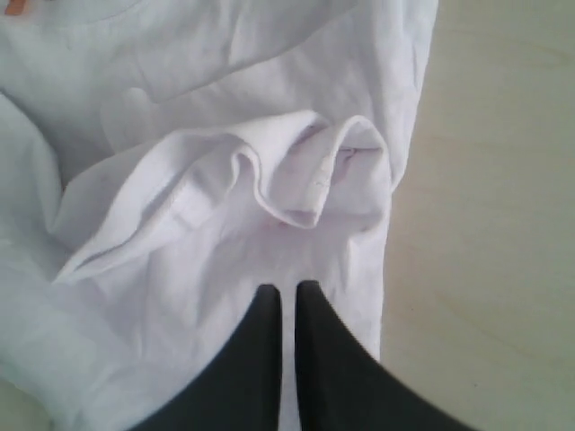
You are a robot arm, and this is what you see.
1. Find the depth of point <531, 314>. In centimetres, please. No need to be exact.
About 19 centimetres.
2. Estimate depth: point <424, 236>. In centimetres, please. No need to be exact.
About 20 centimetres.
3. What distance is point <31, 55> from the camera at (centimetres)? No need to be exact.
About 26 centimetres.
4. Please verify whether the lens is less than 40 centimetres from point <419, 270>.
Yes.
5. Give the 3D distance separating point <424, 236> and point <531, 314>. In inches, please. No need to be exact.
About 2 inches.
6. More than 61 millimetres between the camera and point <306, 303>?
Yes.
